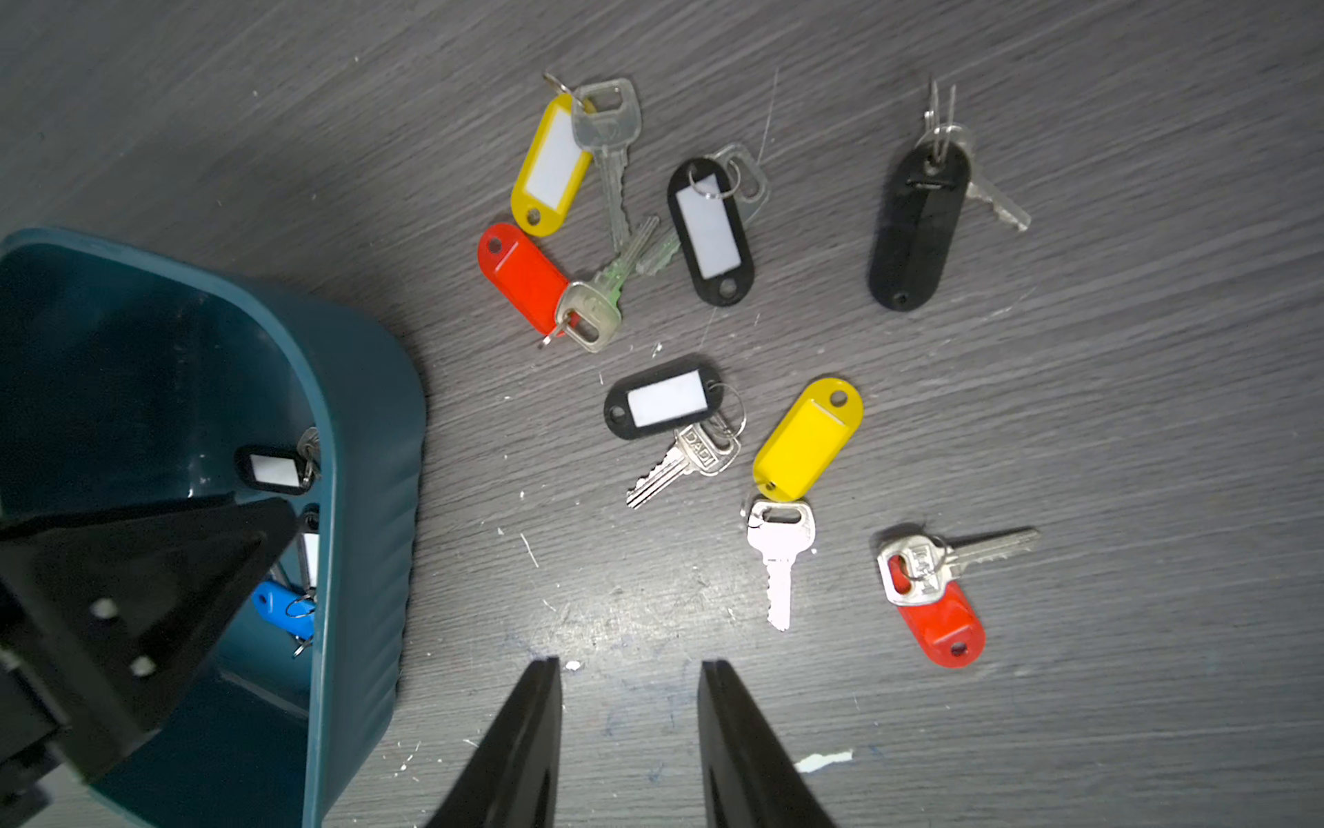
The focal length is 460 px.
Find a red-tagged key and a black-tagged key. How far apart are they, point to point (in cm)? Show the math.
Red-tagged key: at (526, 277), depth ≈ 18.6 cm
Black-tagged key: at (705, 217), depth ≈ 16.5 cm
Gap in the image plane ≈ 7.1 cm
Depth gap = 18.6 − 16.5 = 2.1 cm
Distance = √(gap in the image plane² + depth gap²) = √(7.1² + 2.1²) = 7.4 cm
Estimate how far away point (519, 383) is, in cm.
20.1
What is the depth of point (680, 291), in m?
0.177
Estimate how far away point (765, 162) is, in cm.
16.2
